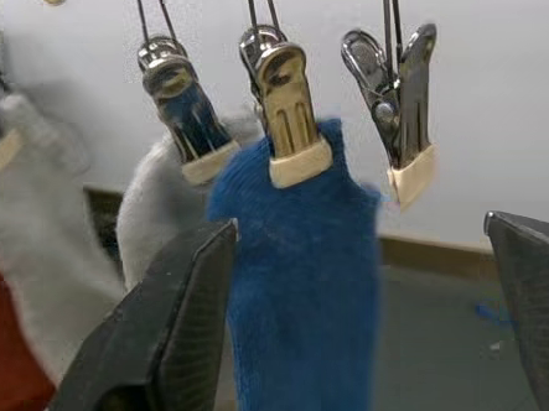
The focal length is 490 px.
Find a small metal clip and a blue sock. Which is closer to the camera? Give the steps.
Small metal clip: pixel (275, 63), depth ≈ 15.3 cm
Blue sock: pixel (330, 240), depth ≈ 18.0 cm
Comparison: 15.3 < 18.0
Closer to the camera: small metal clip
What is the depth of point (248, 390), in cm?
17.0
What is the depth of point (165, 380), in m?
0.062
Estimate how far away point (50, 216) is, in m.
0.237
